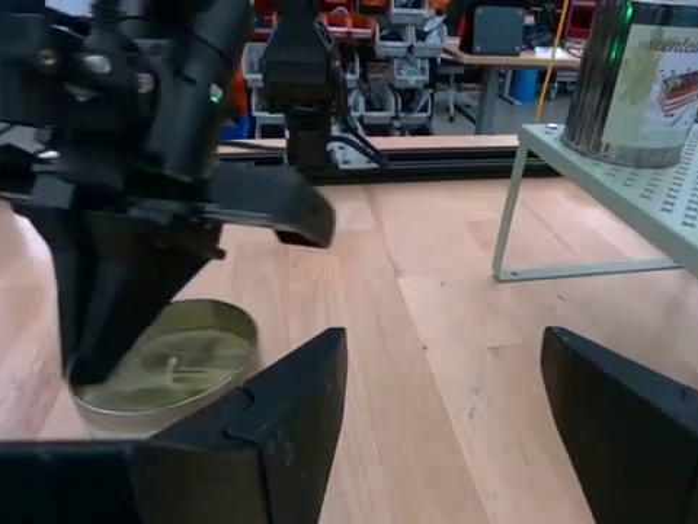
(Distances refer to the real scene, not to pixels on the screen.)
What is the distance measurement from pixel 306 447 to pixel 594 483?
51mm

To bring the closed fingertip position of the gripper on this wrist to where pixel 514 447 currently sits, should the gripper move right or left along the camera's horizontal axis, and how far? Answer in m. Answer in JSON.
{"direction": "right", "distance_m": 0.075}

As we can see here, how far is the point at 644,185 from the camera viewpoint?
25.1 cm

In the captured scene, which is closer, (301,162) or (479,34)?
(301,162)

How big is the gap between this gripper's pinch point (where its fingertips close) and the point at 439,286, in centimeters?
30.1

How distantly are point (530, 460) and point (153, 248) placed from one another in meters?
0.227

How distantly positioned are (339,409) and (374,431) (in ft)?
0.640

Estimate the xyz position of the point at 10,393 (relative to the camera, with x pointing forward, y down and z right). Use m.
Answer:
(0.312, 0.082, -0.210)

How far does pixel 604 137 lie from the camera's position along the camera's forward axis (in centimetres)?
27.7

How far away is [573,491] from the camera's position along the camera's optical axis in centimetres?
24.0

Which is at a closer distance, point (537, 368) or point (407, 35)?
point (537, 368)

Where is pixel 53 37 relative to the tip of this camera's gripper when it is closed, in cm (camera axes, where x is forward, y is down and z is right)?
(5.1, -9.1, -11.6)

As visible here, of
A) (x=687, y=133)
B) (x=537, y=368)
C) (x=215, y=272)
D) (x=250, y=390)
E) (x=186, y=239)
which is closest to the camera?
(x=250, y=390)

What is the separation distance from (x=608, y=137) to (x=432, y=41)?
1919 mm

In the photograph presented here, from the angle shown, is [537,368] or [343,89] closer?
[537,368]

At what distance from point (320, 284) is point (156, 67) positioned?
233 millimetres

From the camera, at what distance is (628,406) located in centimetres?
6.7

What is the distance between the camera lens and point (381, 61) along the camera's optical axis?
2.089 metres

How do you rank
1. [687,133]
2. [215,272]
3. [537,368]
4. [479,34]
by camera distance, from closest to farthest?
1. [687,133]
2. [537,368]
3. [215,272]
4. [479,34]

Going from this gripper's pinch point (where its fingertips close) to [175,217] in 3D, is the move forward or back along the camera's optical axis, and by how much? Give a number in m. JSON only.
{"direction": "forward", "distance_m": 0.093}

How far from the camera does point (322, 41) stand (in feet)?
1.609

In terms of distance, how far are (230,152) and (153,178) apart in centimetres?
47.7

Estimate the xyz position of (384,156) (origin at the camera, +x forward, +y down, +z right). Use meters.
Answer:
(0.612, -0.138, 0.048)

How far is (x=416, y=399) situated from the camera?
0.975ft

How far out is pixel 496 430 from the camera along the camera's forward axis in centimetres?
27.6

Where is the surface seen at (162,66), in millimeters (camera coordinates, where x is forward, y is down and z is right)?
(208, -83, -79)

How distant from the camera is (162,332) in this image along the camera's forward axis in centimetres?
25.1
